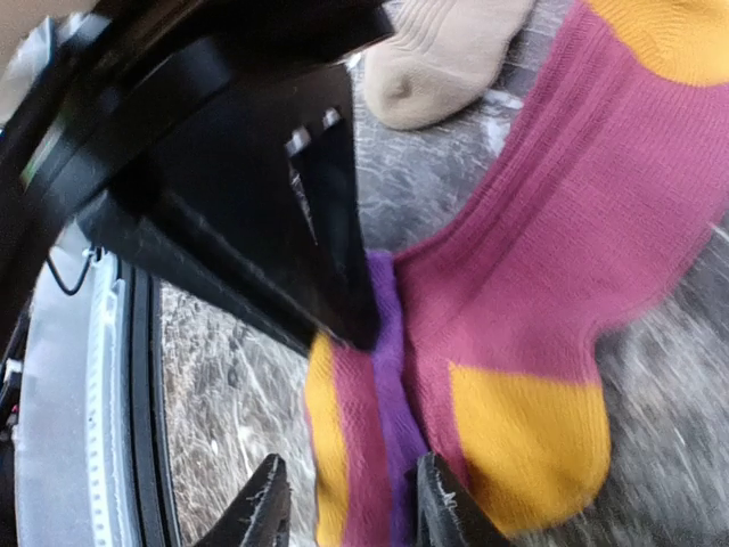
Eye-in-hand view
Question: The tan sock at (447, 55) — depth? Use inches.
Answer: About 5.8 in from the camera.

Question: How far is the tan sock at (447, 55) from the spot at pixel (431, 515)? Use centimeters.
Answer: The distance is about 16.5 cm.

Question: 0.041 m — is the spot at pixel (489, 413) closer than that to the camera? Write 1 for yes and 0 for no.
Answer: 0

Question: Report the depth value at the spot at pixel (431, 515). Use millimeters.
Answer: Close to 67 mm.

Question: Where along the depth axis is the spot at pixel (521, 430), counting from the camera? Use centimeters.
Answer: Roughly 8.2 cm.

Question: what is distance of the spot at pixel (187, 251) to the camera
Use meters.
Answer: The spot at pixel (187, 251) sits about 0.075 m away.

